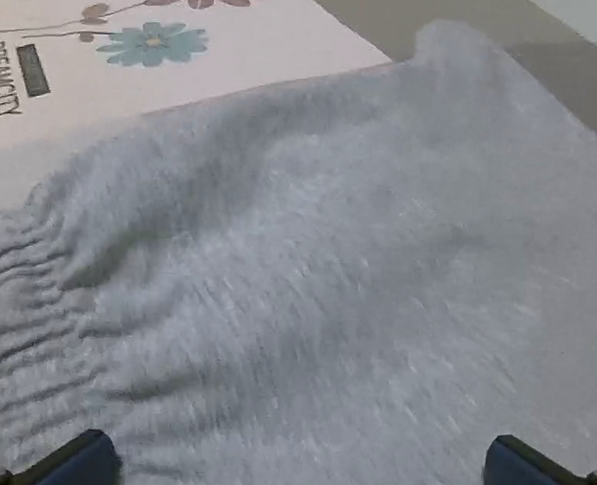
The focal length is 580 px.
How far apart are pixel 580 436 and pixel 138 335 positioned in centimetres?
15.2

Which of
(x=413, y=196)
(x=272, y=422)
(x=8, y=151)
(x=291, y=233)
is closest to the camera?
(x=272, y=422)

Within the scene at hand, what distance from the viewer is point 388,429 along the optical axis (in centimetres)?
16.7

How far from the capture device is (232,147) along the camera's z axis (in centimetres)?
22.8

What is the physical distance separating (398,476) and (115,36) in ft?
1.102

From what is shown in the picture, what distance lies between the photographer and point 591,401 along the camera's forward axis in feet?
0.605

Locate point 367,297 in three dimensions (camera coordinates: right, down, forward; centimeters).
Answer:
(2.4, 1.9, 19.5)

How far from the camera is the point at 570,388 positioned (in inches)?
7.32

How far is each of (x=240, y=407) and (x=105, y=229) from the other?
74mm

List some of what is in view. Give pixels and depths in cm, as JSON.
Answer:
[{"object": "fuzzy light blue garment", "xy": [308, 278], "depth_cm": 19.3}]

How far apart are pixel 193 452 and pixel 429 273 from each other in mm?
107

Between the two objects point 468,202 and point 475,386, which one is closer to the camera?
point 475,386

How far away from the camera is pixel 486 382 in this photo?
18.2 cm

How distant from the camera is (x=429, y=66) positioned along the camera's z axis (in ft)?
1.050

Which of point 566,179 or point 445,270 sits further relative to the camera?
point 566,179

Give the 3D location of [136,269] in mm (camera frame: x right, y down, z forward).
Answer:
(-53, 8, 183)

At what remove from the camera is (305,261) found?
19.8 centimetres

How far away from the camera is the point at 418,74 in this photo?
1.017 ft
